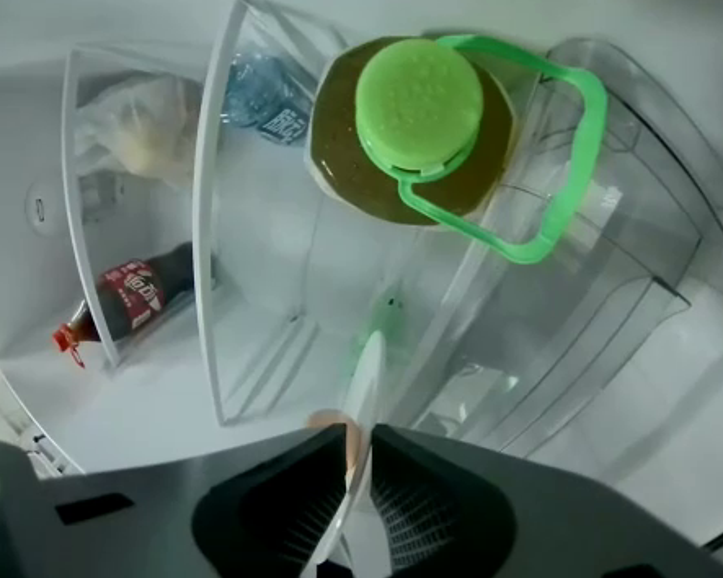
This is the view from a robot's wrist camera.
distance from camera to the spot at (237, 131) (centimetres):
37
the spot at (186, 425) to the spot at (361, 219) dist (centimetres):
40
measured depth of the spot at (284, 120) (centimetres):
22
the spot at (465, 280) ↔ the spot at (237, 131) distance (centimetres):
45
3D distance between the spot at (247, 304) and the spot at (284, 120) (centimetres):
38
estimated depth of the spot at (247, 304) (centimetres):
50
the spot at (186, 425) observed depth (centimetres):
25
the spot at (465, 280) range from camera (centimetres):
12
